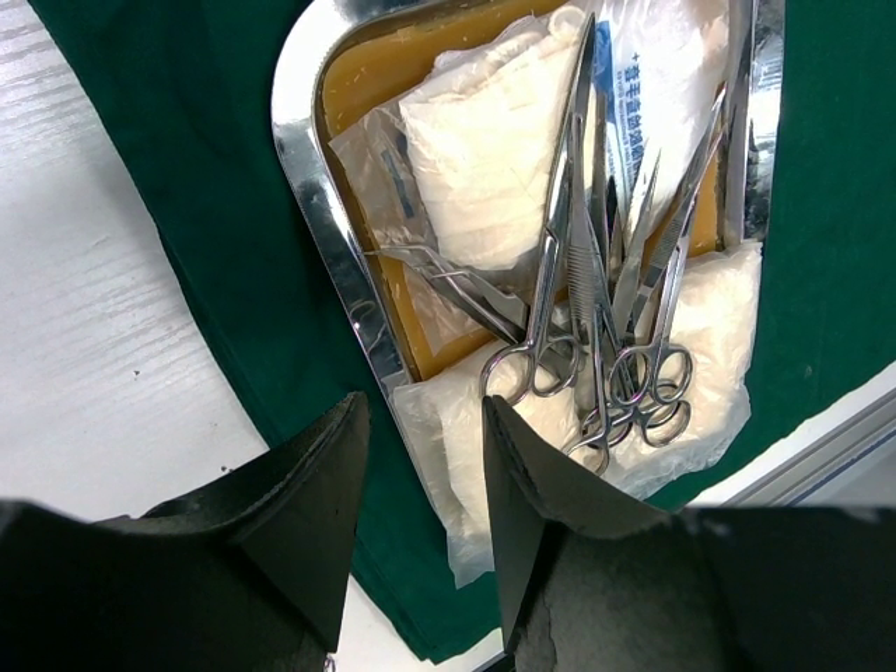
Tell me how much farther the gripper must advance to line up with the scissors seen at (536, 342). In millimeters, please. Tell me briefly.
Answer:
Still 54 millimeters.
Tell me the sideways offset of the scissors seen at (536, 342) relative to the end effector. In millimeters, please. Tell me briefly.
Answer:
40 millimeters to the right, roughly.
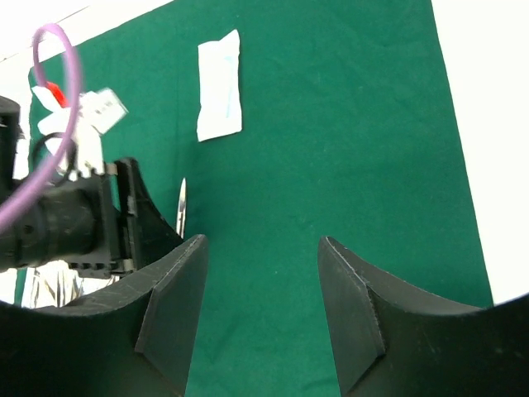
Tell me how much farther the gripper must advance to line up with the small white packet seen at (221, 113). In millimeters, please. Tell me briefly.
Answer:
Still 234 millimeters.
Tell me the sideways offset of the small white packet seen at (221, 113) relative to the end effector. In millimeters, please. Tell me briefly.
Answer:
45 millimeters to the left, roughly.
